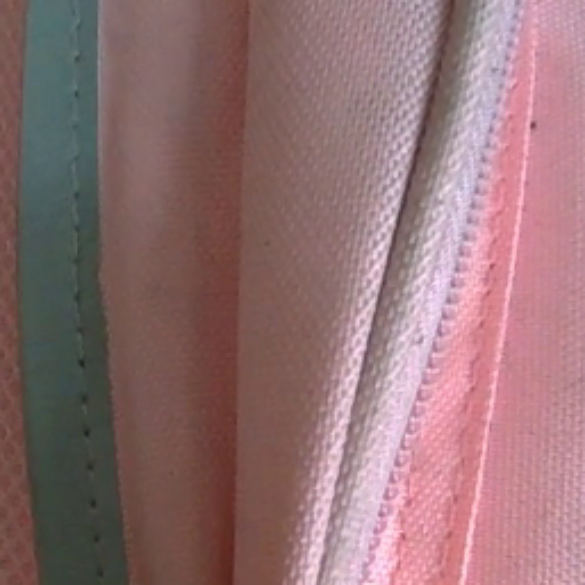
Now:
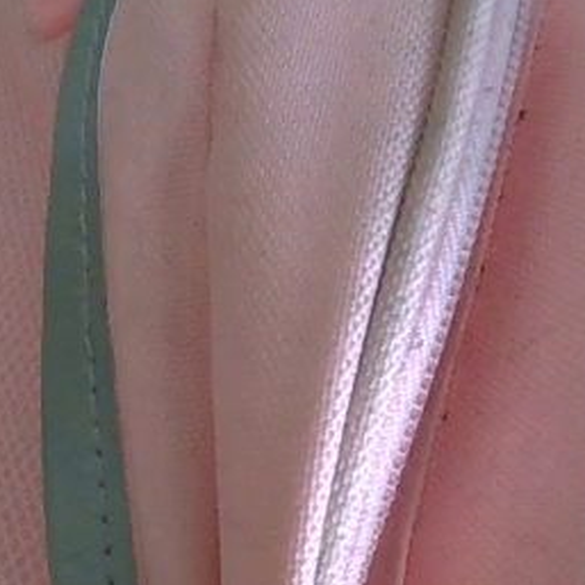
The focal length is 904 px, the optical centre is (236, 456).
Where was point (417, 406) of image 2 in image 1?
moved
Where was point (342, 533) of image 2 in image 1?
moved
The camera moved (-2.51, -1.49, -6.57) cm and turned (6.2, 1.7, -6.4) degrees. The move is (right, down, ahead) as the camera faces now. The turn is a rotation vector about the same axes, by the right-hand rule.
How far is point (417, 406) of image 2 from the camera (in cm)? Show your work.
In image 1: it moved, so can't triangulate
Estimated depth ≈ 9.5 cm
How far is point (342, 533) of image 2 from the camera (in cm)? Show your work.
In image 1: it moved, so can't triangulate
Estimated depth ≈ 8.5 cm
